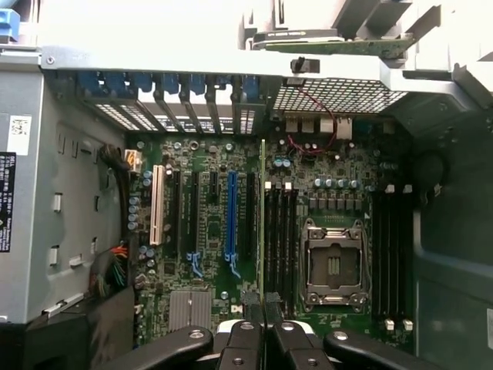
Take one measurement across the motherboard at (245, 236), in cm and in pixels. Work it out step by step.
Actual size: about 28.9 cm
Endpoints: (139, 239), (397, 234)
Size in the image = sqrt((397 - 139)^2 + (239 - 234)^2) = 258 px
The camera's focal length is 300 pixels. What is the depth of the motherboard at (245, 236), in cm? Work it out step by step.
Distance from the camera = focal length * actual size / size in the image = 300 * 28.9 / 258 = 33.6 cm
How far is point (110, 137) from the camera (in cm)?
30.4
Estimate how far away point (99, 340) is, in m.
0.234
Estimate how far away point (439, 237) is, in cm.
30.4
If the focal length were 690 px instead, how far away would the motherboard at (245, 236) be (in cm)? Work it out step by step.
Distance from the camera = focal length * actual size / size in the image = 690 * 28.9 / 258 = 77.3 cm
